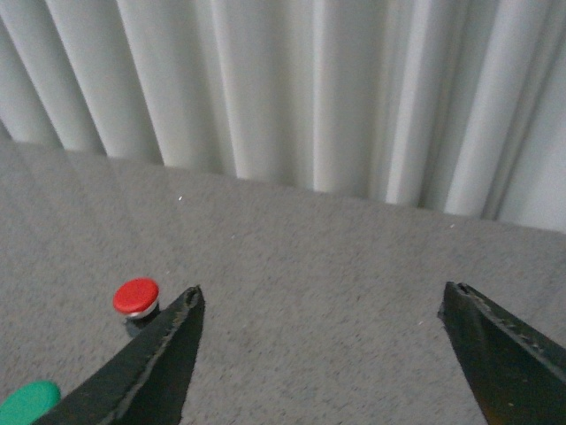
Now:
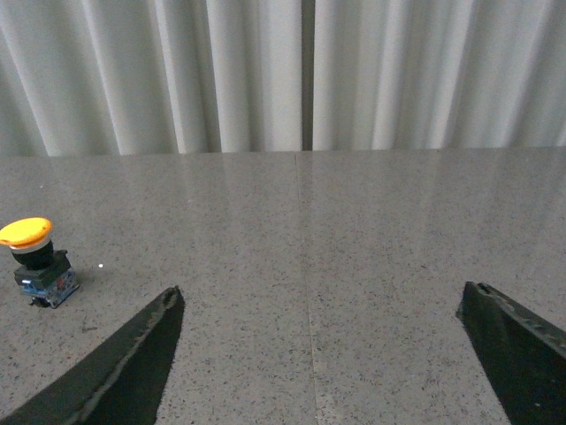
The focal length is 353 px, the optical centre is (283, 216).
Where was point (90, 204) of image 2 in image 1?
[289, 294]
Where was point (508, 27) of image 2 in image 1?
out of view
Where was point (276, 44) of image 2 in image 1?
out of view
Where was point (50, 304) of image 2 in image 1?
out of view
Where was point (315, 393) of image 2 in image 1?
out of view
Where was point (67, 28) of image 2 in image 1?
[286, 41]
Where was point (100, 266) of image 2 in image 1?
out of view
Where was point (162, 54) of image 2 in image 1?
[399, 81]
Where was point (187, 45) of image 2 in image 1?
[439, 73]
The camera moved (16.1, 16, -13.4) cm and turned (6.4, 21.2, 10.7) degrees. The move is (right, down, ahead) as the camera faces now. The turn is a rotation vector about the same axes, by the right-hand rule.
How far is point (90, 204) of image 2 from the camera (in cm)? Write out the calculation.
In image 1: (289, 294)
Lens distortion: small
Without the rotation = (289, 294) rotated by (-6.4, -21.2, -10.7) degrees = (172, 353)
Shift in y = 353 - 204 = 149 px
Pixels from centre = 353 - 216 = 137 px
Depth = (focal length × move down - pixels from centre × move ahead) / shift = (353 × 16 - 137 × (-13.4)) / 149 = (5648 - (-1835.8)) / 149 = 7483.8 / 149 = 50.2 cm
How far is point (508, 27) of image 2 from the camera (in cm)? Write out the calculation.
In image 1: out of view, so can't triangulate
Depth ≈ 60.5 cm
